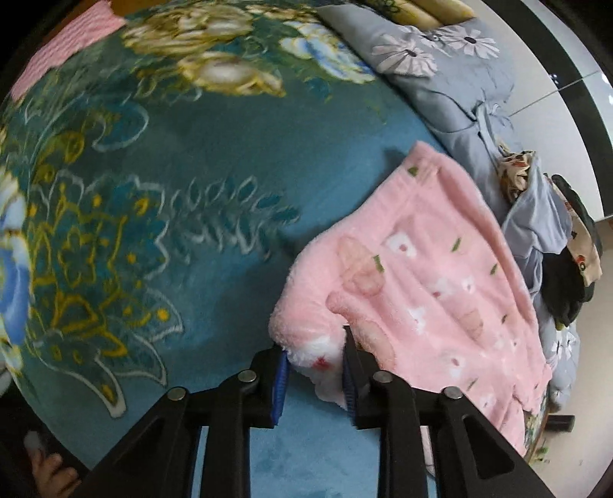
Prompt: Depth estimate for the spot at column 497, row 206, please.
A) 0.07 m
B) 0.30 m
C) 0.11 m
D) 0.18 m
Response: B

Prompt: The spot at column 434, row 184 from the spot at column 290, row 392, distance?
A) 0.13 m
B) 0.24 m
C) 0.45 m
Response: B

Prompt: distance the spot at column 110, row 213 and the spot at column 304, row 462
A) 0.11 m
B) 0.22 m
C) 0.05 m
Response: B

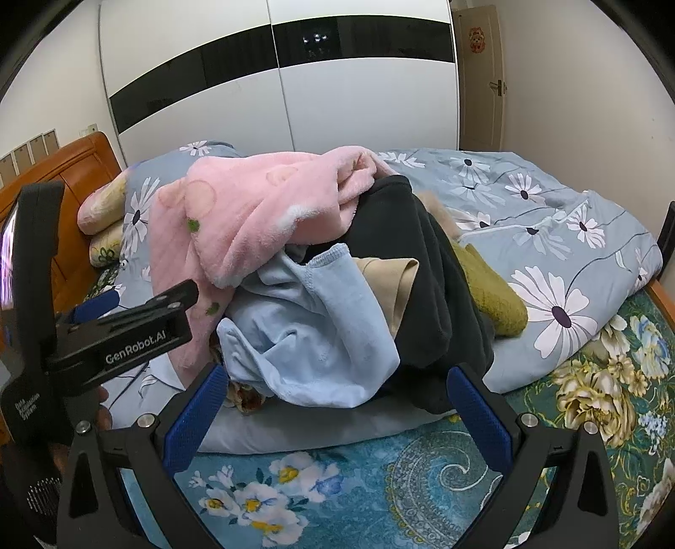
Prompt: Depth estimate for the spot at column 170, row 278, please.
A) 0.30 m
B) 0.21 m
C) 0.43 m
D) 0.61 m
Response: B

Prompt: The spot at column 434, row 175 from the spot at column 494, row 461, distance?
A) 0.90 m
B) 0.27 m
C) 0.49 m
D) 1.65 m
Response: A

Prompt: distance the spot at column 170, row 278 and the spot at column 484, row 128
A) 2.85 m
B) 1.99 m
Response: A

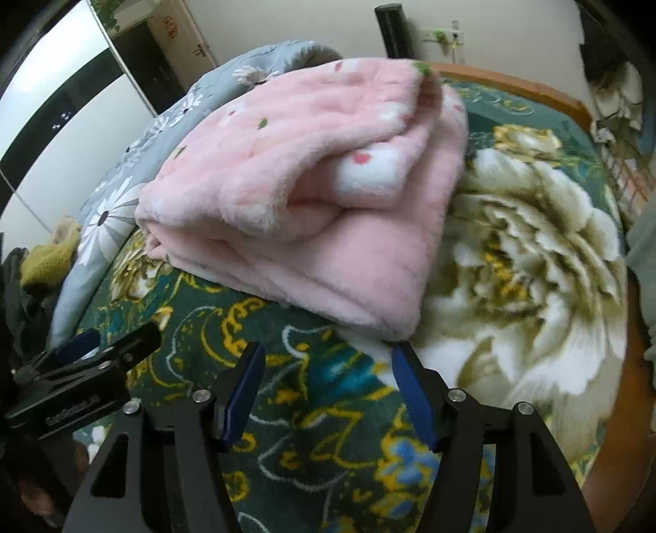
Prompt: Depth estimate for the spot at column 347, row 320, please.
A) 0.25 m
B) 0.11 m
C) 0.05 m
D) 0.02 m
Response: B

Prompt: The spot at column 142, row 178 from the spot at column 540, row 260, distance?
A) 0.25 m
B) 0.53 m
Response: B

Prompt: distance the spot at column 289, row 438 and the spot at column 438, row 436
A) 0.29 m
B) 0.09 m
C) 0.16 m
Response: B

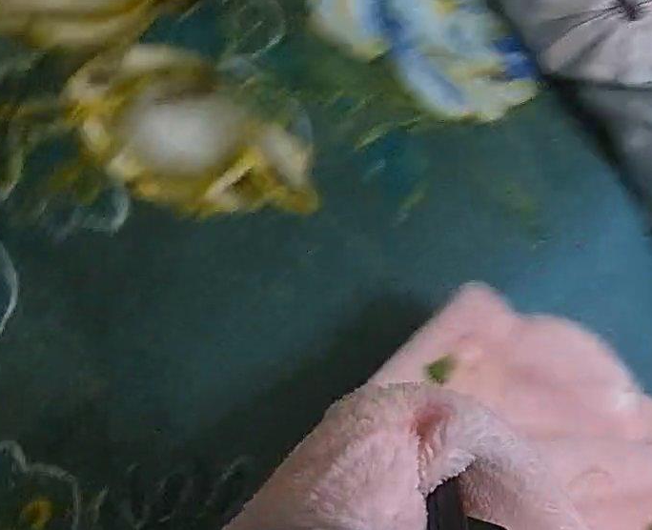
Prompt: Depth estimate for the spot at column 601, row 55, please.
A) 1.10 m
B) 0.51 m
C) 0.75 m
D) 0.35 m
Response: D

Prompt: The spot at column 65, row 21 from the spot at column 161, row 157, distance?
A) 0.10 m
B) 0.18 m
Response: A

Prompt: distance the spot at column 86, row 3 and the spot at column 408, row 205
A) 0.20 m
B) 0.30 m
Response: A

